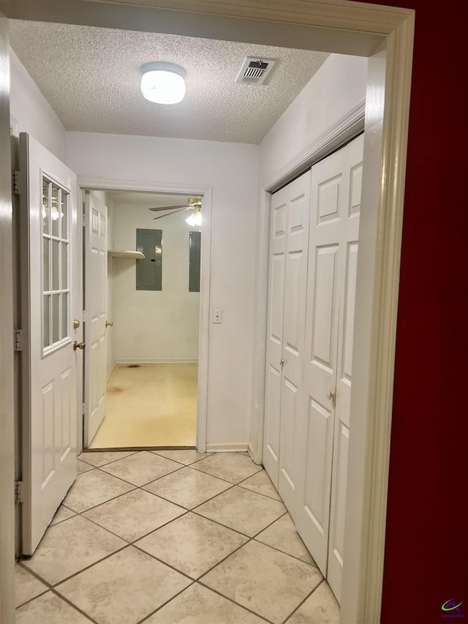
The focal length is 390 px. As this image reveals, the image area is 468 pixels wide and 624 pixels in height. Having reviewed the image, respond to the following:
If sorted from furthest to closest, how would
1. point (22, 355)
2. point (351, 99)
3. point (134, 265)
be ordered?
point (134, 265), point (22, 355), point (351, 99)

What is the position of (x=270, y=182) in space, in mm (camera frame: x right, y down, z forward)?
(250, -896, 2723)

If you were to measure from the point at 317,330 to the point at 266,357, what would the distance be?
100cm

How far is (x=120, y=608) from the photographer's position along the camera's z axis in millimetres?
1660

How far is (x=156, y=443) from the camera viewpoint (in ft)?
10.9

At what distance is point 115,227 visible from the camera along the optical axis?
5953 millimetres

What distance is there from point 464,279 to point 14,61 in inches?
85.2

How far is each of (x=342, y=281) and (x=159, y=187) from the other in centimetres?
183

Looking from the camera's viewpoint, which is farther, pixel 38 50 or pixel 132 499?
pixel 132 499

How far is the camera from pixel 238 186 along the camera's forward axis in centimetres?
308

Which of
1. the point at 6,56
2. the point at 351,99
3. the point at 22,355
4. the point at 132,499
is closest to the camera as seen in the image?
the point at 6,56

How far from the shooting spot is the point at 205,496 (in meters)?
2.53

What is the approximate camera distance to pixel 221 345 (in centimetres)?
315

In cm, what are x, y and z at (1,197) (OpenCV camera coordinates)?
(-61, -30, 103)

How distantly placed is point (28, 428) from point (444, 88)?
212 centimetres

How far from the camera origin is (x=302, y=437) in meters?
2.15

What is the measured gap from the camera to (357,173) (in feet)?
5.25

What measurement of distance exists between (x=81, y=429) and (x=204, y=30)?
2.89 metres

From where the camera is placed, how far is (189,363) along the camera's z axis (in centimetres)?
630

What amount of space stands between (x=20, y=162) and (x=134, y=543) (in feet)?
6.54

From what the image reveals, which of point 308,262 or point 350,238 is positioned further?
point 308,262

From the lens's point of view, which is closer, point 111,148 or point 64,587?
point 64,587

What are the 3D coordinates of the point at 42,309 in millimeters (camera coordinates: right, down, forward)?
(-987, -15, 2023)
